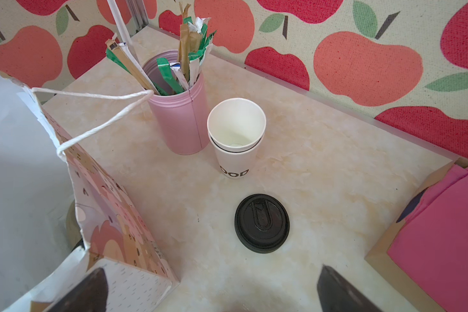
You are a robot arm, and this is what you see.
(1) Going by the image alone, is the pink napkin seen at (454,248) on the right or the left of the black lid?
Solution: right
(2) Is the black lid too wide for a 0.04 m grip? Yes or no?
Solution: Yes
